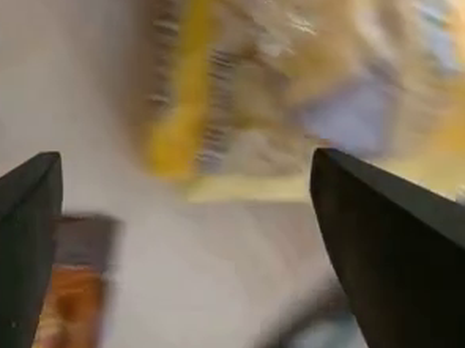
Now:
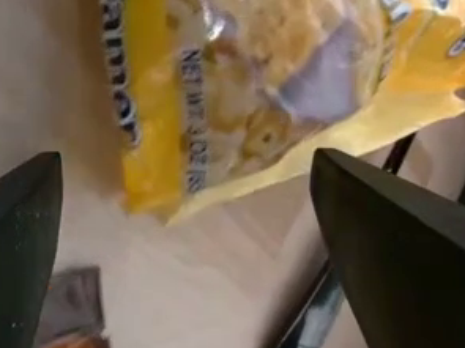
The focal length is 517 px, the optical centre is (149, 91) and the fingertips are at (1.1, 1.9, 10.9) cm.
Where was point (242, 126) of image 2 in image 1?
[259, 129]
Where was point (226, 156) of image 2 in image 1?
[239, 151]
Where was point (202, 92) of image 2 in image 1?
[228, 89]
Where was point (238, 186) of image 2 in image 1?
[256, 186]
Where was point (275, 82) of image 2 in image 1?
[298, 99]
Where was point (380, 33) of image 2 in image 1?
[424, 84]
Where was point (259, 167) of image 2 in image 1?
[275, 173]
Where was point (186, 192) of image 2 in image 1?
[199, 172]
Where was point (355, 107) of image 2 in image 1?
[389, 148]
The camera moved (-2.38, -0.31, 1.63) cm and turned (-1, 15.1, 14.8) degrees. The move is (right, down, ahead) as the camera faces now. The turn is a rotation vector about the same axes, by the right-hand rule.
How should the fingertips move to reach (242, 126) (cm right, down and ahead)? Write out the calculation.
In image 1: (259, 129)
Lens distortion: small
With the camera's turn undone = (259, 129) rotated by (1, -15.1, -14.8) degrees = (127, 108)
Shift in x = 127 - 242 = -115 px
Pixels from centre = 127 - 149 = -22 px
Depth = (focal length * move right - pixels from centre * move ahead) / shift = (517 * (-2.38) - (-22) * 1.63) / (-115) = (-1230.46 - (-35.86)) / (-115) = -1194.6 / (-115) = 10.4 cm
Right of the camera = (x - centre x) * depth / focal length = (242 - 149) * 10.4 / 517 = 1.9 cm
Down from the camera = (y - centre y) * depth / focal length = (126 - 91) * 10.4 / 517 = 0.7 cm
From the fingertips = (right, down, depth) - fingertips = (1.9, 0.7, 10.4) - (1.1, 1.9, 10.9) = (0.8, -1.2, -0.5) cm
Between the fingers? maybe
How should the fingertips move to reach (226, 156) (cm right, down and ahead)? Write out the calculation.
In image 1: (239, 151)
Lens distortion: small
With the camera's turn undone = (239, 151) rotated by (1, -15.1, -14.8) degrees = (114, 134)
Shift in x = 114 - 226 = -112 px
Pixels from centre = 114 - 149 = -35 px
Depth = (focal length * move right - pixels from centre * move ahead) / shift = (517 * (-2.38) - (-35) * 1.63) / (-112) = (-1230.46 - (-57.05)) / (-112) = -1173.41 / (-112) = 10.5 cm
Right of the camera = (x - centre x) * depth / focal length = (226 - 149) * 10.5 / 517 = 1.6 cm
Down from the camera = (y - centre y) * depth / focal length = (156 - 91) * 10.5 / 517 = 1.3 cm
From the fingertips = (right, down, depth) - fingertips = (1.6, 1.3, 10.5) - (1.1, 1.9, 10.9) = (0.5, -0.6, -0.4) cm
Between the fingers? yes
